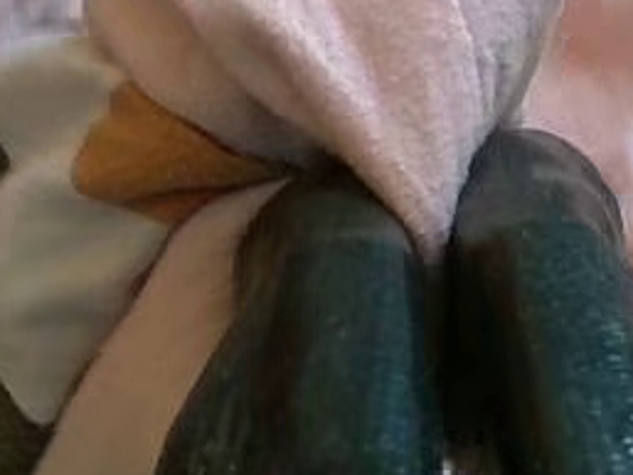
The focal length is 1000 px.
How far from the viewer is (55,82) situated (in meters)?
0.11

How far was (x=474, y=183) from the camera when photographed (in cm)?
7.9

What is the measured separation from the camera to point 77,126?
0.363 ft

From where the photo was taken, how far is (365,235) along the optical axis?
72 millimetres

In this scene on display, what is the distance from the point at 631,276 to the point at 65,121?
0.07 m

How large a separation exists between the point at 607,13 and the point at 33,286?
0.736ft

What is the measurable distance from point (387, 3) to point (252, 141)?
1.9 cm

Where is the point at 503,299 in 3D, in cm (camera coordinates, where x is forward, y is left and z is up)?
(6.6, -1.2, -0.4)

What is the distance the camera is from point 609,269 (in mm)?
67

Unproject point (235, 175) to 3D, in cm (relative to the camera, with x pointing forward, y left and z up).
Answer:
(9.6, 0.8, 0.6)

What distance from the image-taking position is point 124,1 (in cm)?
10.1

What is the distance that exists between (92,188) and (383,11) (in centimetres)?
4.2

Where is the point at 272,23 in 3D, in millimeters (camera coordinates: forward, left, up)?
(81, 4, 18)

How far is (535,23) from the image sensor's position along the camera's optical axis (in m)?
0.09

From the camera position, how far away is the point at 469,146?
0.08 m

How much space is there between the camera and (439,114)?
7.8 cm
